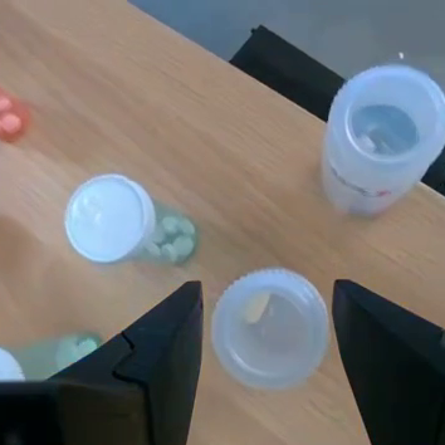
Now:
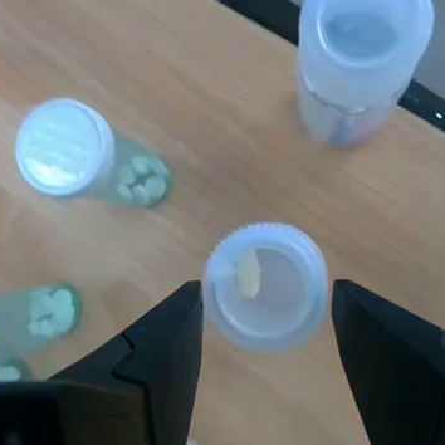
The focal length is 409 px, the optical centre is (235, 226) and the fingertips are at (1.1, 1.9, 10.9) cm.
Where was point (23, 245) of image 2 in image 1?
[53, 293]
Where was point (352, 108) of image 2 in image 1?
[371, 192]
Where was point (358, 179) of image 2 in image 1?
[376, 248]
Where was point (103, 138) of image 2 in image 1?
[146, 213]
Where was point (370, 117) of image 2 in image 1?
[388, 197]
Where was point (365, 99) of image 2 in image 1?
[384, 186]
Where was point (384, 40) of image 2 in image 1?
[404, 141]
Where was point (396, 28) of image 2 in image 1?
[417, 130]
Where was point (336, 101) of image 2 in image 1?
[357, 184]
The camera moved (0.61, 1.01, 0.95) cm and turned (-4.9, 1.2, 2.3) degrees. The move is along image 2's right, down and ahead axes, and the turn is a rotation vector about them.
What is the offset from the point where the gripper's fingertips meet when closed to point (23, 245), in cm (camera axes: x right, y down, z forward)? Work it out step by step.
Same point in image 1: (53, 293)
Lens distortion: small
Without the rotation = (53, 293) rotated by (4.9, -1.2, -2.3) degrees = (47, 265)
Parallax in x = 47 − 23 = 24 px
Pixels from centre = 47 − 235 = -188 px
Depth = (focal length × move right − pixels from centre × move ahead) ÷ parallax = (409 × 0.61 − (-188) × 0.95) ÷ 24 = (249.49 − (-178.6)) ÷ 24 = 428.09 ÷ 24 = 17.8 cm
Right of the camera = (x − centre x) × depth ÷ focal length = (23 − 235) × 17.8 ÷ 409 = -9.2 cm
Down from the camera = (y − centre y) × depth ÷ focal length = (245 − 226) × 17.8 ÷ 409 = 0.8 cm
From the fingertips = (right, down, depth) − fingertips = (-9.2, 0.8, 17.8) − (1.1, 1.9, 10.9) = (-10.3, -1.1, 6.9) cm
Would closing now pinch that exact spot? no
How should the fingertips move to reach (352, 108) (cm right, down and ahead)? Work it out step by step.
Same point in image 1: (371, 192)
Lens distortion: small
Without the rotation = (371, 192) rotated by (4.9, -1.2, -2.3) degrees = (361, 151)
Parallax in y = 151 − 108 = 43 px
Pixels from centre = 151 − 226 = -75 px
Depth = (focal length × move down − pixels from centre × move ahead) ÷ parallax = (409 × 1.01 − (-75) × 0.95) ÷ 43 = (413.09 − (-71.25)) ÷ 43 = 484.34 ÷ 43 = 11.3 cm
Right of the camera = (x − centre x) × depth ÷ focal length = (352 − 235) × 11.3 ÷ 409 = 3.2 cm
Down from the camera = (y − centre y) × depth ÷ focal length = (108 − 226) × 11.3 ÷ 409 = -3.3 cm
From the fingertips = (right, down, depth) − fingertips = (3.2, -3.3, 11.3) − (1.1, 1.9, 10.9) = (2.1, -5.2, 0.4) cm
Would closing now pinch that exact spot? no
